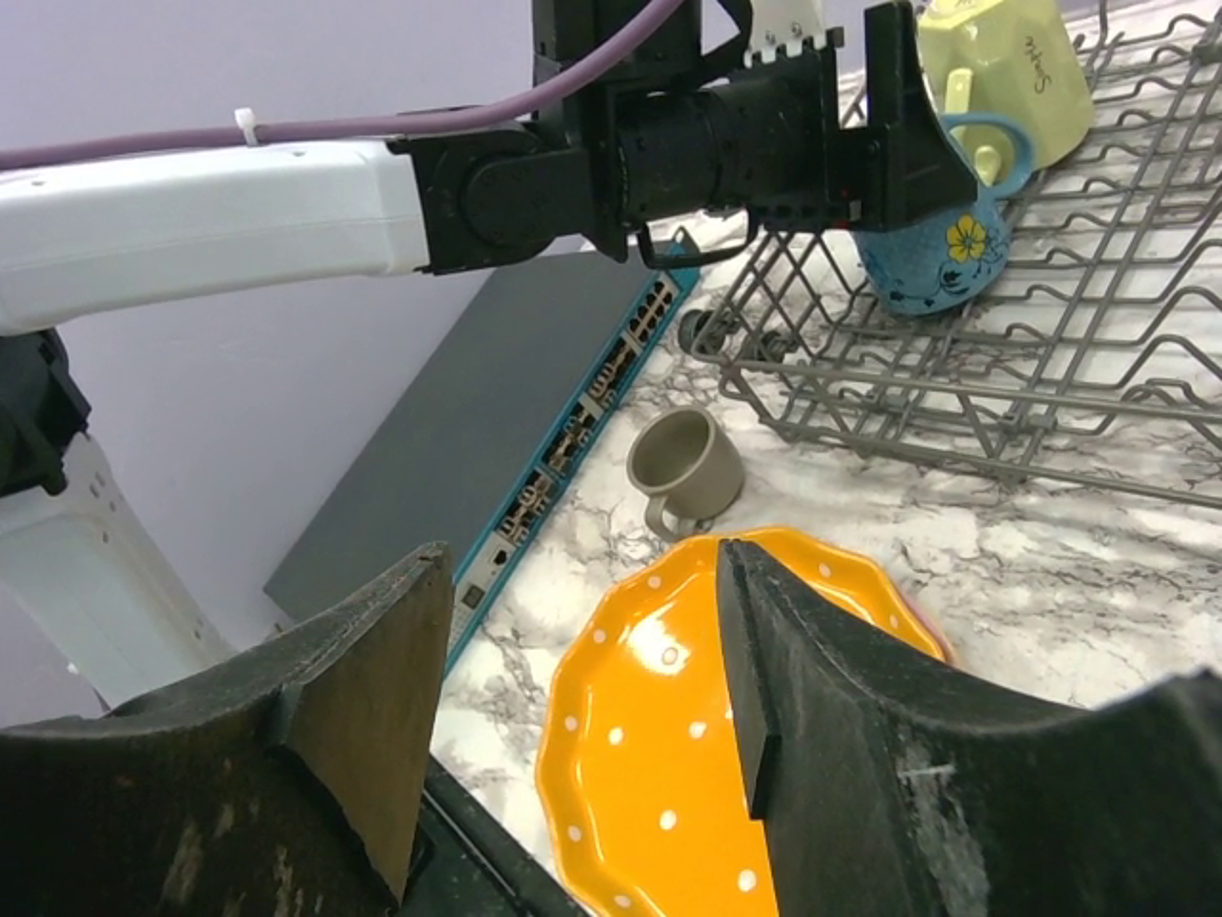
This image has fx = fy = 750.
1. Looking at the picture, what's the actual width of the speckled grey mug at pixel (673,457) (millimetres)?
62 mm.
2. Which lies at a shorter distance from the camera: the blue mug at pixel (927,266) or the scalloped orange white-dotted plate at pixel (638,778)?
The scalloped orange white-dotted plate.
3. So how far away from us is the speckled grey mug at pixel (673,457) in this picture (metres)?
0.513 m.
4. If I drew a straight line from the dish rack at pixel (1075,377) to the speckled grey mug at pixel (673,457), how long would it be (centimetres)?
24.1 cm.
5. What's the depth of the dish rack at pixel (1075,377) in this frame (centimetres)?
39.3 cm.
